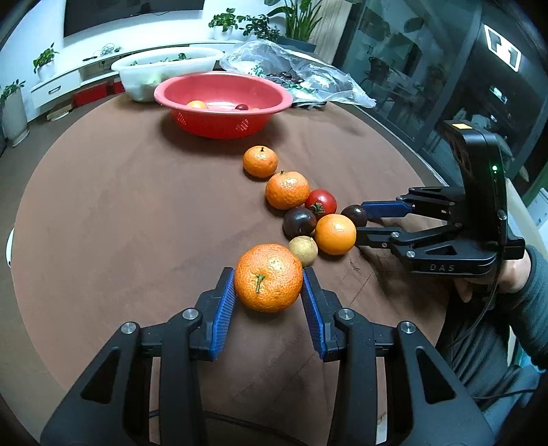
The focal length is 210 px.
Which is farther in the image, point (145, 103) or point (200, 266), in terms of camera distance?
point (145, 103)

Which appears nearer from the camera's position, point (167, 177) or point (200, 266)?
point (200, 266)

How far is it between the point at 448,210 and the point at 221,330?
0.225 meters

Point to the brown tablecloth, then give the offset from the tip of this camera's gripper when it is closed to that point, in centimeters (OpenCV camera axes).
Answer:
[113, 220], offset (-14.3, -3.5, 2.9)

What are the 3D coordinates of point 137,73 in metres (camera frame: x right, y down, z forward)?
(-0.214, -0.241, 0.235)

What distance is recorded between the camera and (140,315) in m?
0.120

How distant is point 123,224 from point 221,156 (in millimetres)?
138

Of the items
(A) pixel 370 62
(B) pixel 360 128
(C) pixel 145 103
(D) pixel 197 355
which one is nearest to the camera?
(D) pixel 197 355

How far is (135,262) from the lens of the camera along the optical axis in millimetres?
143

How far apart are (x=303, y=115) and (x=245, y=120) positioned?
191 mm

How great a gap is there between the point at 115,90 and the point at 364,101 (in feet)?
6.693

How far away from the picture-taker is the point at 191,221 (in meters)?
0.178

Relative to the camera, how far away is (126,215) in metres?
0.166

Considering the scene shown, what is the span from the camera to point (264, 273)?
0.345ft

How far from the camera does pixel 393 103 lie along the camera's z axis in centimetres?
190.2

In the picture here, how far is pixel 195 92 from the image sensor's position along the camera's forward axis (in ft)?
0.977

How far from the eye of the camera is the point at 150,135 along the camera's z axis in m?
0.246

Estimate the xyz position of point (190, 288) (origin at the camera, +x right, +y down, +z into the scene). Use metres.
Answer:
(-0.056, 0.050, 0.143)
